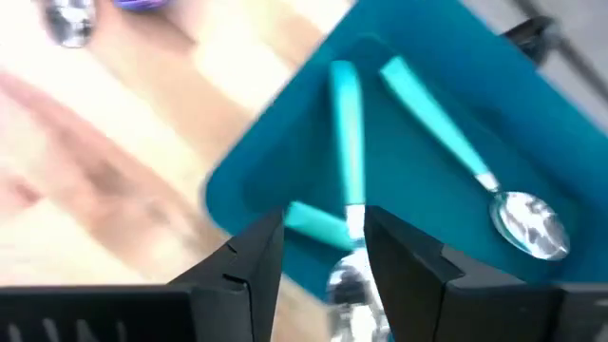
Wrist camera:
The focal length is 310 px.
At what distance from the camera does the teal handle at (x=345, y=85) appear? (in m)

About 0.205m.

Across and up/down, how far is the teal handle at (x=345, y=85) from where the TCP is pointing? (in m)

Needs 0.017m right and 0.036m up to point at the teal handle at (x=345, y=85).

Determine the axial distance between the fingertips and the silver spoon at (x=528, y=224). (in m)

0.113m along the approach axis.

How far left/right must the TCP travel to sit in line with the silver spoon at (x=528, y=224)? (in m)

Probably 0.164m right.

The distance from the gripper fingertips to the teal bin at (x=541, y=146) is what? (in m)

0.208m from the fingertips.

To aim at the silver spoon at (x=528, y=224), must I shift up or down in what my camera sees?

Shift down, then it points at the silver spoon at (x=528, y=224).

